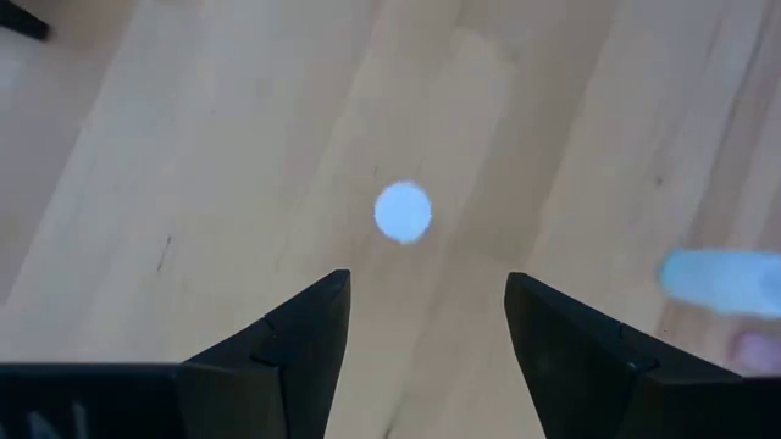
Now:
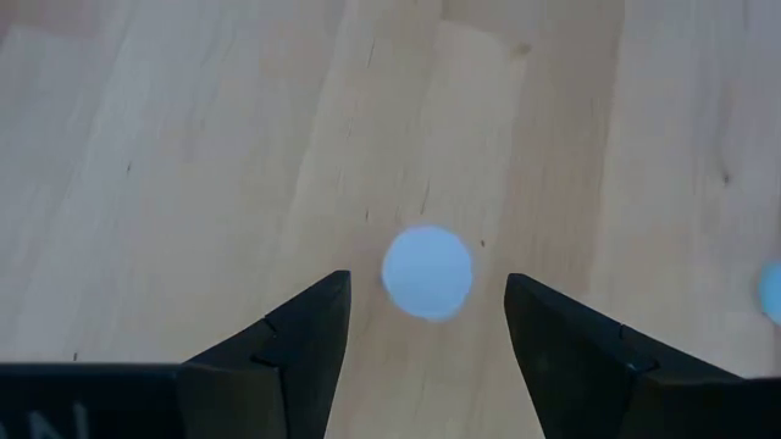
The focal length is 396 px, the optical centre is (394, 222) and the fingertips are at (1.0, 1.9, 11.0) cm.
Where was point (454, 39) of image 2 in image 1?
[460, 43]
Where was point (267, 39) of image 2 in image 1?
[317, 34]
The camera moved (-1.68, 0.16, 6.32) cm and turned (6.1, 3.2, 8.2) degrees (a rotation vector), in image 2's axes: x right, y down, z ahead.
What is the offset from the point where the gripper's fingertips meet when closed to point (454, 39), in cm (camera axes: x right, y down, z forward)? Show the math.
Match in image 1: (460, 43)
Lens distortion: small
Corrected for the turn = (460, 43) rotated by (-6.1, -3.2, -8.2) degrees = (413, 87)
Disparity in y = 87 - 39 = 48 px
Pixels from centre = 87 - 222 = -135 px
Depth = (focal length × move down - pixels from centre × move ahead) / disparity = (396 × 0.16 - (-135) × 6.32) / 48 = (63.36 - (-853.2)) / 48 = 916.56 / 48 = 19.1 cm
Right of the camera = (x - centre x) × depth / focal length = (454 - 394) × 19.1 / 396 = 2.9 cm
Down from the camera = (y - centre y) × depth / focal length = (39 - 222) × 19.1 / 396 = -8.8 cm
From the fingertips = (right, down, depth) - fingertips = (2.9, -8.8, 19.1) - (1.0, 1.9, 11.0) = (1.9, -10.7, 8.1) cm
Between the fingers? no
